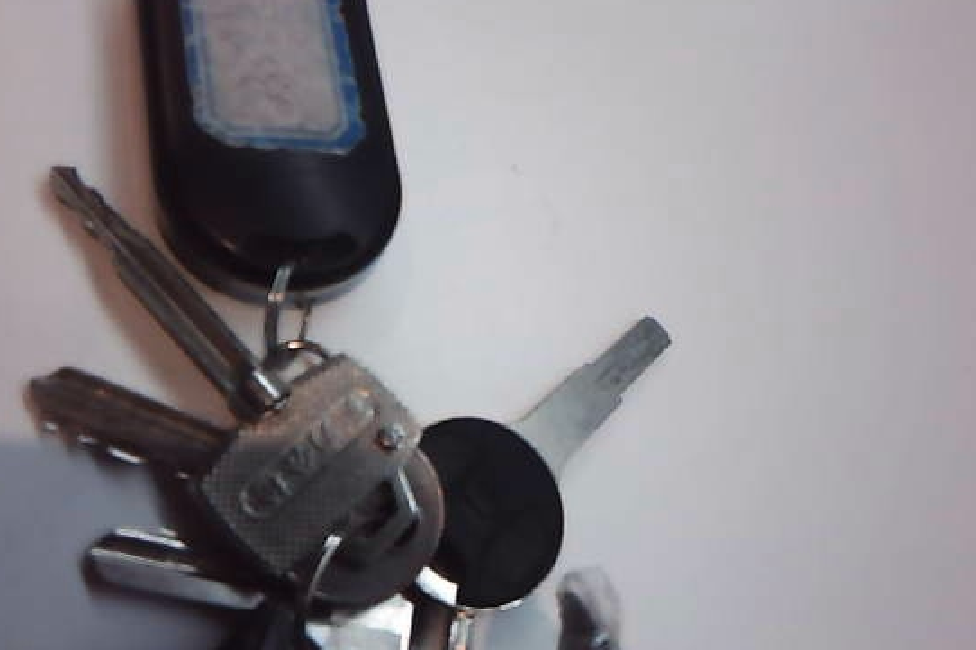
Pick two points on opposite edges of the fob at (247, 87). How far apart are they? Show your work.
True span ≈ 3.2 cm
Endpoints: (148, 99), (379, 73)
Span in pixels = sqrt((379 - 148)^2 + (99 - 73)^2) = 232 px
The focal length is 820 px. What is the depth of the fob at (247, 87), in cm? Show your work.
Distance from the camera = focal length * true span / span in pixels = 820 * 3.2 / 232 = 11.3 cm
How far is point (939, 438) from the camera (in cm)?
16.5
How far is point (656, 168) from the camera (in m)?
0.16
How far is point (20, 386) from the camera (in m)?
0.10
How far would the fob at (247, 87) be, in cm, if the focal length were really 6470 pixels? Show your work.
Distance from the camera = focal length * true span / span in pixels = 6470 * 3.2 / 232 = 89.2 cm
